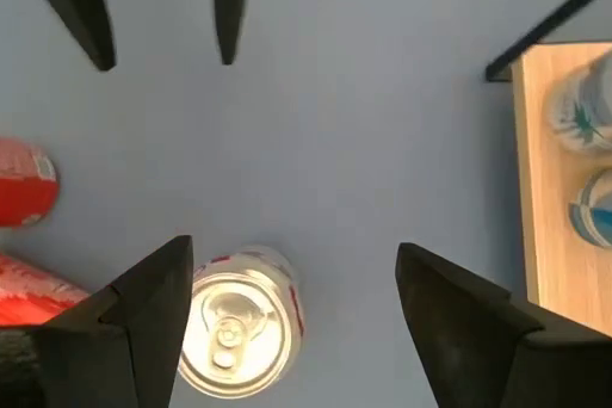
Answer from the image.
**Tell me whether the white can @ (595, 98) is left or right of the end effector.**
Relative to the end effector, the white can @ (595, 98) falls on the right.

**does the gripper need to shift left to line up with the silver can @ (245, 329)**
Yep

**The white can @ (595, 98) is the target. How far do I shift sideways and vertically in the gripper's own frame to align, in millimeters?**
In the gripper's own frame, pointing the fingers straight at the white can @ (595, 98) calls for a shift of 167 mm to the right and 32 mm up.

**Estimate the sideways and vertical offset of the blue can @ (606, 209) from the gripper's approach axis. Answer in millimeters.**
Aligning the claw with the blue can @ (606, 209) in the tool frame takes 182 mm to the right and 27 mm down.

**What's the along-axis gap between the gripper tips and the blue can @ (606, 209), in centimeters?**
The blue can @ (606, 209) lies ahead of the gripper tips, along the gripper axis, by 10.1 cm.

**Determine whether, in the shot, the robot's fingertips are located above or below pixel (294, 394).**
The robot's fingertips appear above pixel (294, 394) in the shot.

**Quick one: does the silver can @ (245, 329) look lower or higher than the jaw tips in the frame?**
In the frame, the silver can @ (245, 329) appears lower than the jaw tips.

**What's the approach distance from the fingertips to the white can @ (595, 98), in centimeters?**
Measured along the approach axis, the fingertips are short of the white can @ (595, 98) by 11.3 cm.

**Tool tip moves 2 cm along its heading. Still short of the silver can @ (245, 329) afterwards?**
Yep

